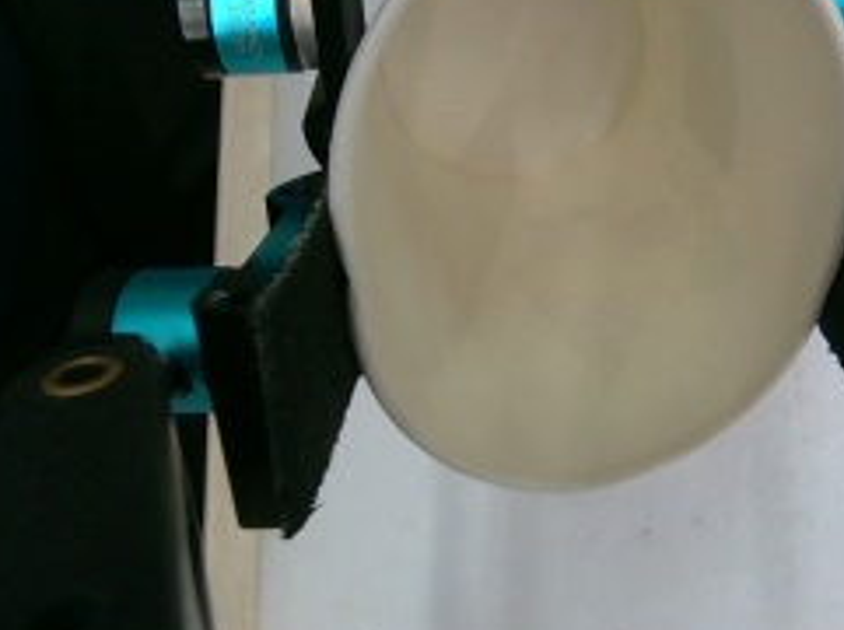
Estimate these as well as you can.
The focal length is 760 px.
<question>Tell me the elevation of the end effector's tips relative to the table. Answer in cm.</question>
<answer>I'd estimate 9.1 cm.</answer>
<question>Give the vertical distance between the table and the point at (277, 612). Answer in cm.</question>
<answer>It's 0.0 cm up.</answer>
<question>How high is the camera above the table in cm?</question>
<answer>It's 20.1 cm up.</answer>
